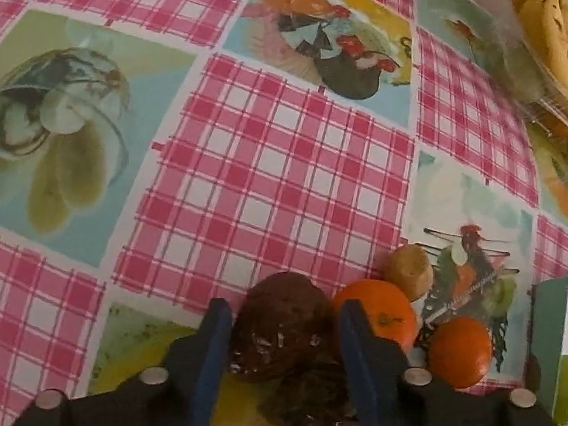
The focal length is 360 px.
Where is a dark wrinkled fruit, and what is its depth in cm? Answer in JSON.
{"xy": [286, 318], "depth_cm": 11.8}
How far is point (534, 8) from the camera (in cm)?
19.6
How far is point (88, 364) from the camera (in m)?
0.116
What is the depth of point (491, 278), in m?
0.193
